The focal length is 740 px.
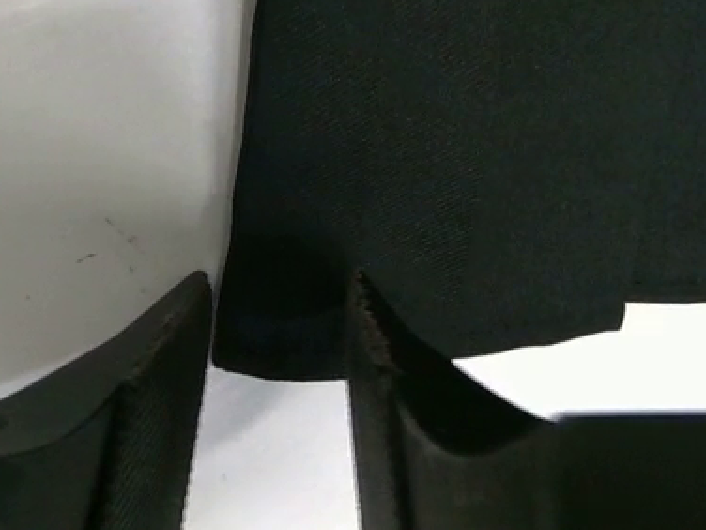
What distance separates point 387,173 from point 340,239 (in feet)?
0.054

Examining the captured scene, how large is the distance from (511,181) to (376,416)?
0.096 metres

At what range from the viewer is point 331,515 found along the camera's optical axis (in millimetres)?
207

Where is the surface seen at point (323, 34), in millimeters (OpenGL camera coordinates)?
(-5, 42, -130)

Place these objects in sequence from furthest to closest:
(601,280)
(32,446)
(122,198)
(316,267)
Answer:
(601,280) > (316,267) > (122,198) > (32,446)

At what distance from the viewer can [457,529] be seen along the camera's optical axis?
5.3cm

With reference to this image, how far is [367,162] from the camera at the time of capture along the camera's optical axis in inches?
5.74

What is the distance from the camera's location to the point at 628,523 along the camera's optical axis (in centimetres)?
3.3

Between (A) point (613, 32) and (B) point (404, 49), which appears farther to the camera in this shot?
(A) point (613, 32)

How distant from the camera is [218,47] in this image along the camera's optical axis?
0.131 metres

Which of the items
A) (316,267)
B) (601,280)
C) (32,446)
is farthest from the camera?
(601,280)

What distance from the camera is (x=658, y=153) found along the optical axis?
17.8 cm

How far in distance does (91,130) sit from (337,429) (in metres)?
0.103

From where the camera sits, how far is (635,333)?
0.828 ft

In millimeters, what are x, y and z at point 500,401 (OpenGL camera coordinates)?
(17, -15, -87)

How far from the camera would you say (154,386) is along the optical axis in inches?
3.62

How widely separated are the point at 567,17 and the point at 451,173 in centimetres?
4.0

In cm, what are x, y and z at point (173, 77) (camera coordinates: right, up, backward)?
(-3.2, 3.4, -12.9)

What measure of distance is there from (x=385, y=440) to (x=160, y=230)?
0.277ft

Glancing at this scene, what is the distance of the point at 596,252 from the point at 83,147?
4.80 inches

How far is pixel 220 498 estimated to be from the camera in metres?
0.182

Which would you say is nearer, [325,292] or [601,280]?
[325,292]

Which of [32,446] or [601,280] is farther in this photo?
[601,280]
